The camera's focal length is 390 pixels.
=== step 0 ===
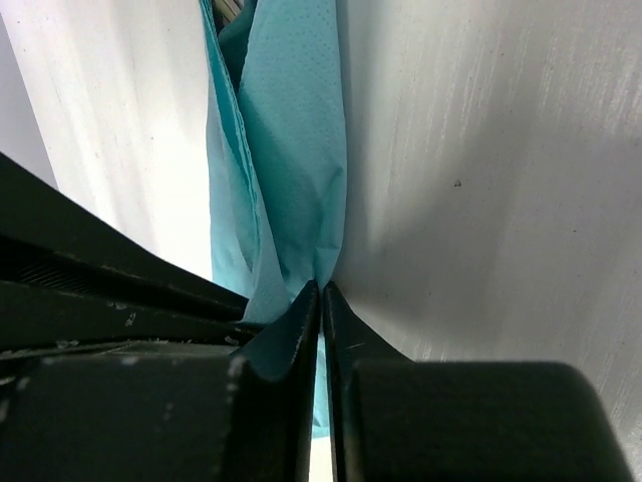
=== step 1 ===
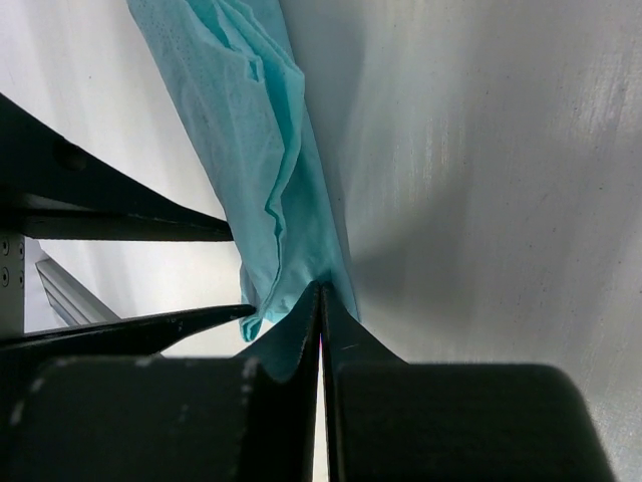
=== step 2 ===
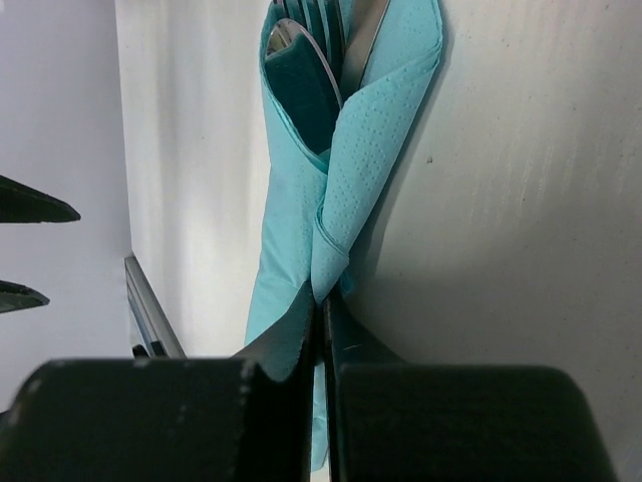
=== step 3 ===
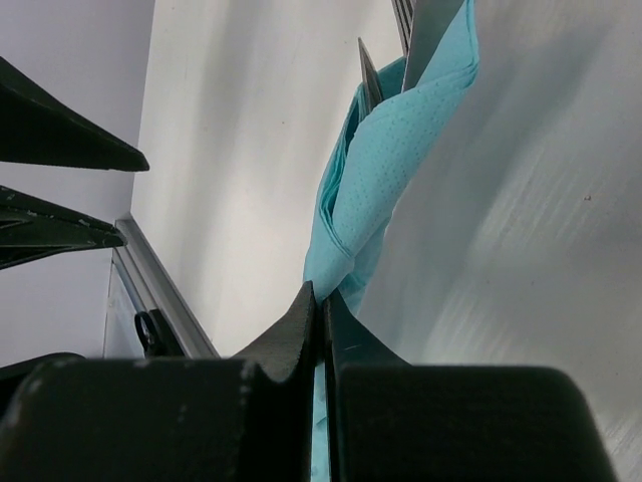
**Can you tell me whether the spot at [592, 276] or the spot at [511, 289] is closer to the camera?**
Pretty sure it's the spot at [592, 276].

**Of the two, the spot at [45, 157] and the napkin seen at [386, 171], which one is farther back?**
The spot at [45, 157] is farther.

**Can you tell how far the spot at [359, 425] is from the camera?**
0.033 metres from the camera.

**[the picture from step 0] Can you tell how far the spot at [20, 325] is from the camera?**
The depth is 0.073 metres.

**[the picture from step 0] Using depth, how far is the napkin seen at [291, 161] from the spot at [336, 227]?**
Best guess: 0.027 metres.

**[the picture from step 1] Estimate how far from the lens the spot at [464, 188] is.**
Roughly 0.105 metres.

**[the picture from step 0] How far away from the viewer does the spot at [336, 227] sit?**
Its depth is about 0.135 metres.

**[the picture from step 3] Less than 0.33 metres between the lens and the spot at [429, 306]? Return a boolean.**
true

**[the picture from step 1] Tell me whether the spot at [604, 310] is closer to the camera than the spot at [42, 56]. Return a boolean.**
true

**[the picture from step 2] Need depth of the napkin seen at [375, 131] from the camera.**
About 0.111 metres.

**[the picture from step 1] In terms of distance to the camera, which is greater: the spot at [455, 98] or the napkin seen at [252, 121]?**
The more distant is the napkin seen at [252, 121].

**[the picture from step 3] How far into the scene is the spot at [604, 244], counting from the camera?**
Roughly 0.130 metres from the viewpoint.

